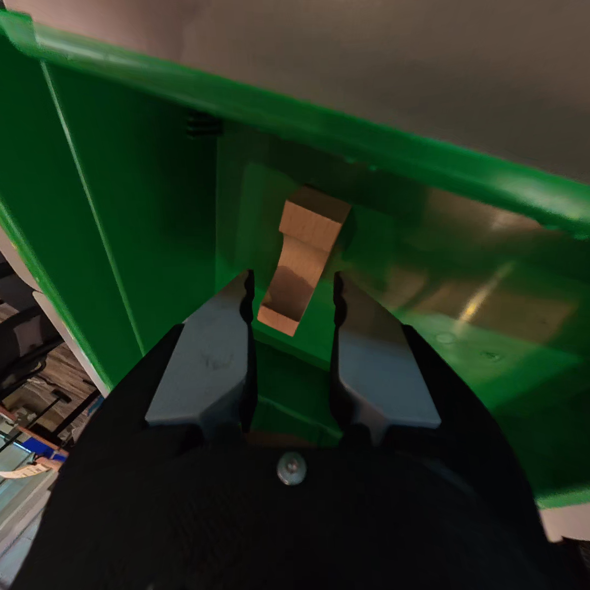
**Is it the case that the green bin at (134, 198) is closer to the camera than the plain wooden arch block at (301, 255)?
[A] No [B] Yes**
B

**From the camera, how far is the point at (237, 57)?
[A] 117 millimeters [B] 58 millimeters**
A

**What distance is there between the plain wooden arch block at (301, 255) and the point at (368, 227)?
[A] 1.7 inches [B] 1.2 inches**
A

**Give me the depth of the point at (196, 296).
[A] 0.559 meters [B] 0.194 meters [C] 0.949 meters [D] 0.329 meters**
B

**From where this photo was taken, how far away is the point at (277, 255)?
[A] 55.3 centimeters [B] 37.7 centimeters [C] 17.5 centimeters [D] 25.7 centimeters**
C

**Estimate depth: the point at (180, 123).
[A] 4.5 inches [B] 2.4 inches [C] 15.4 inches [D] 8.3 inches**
A

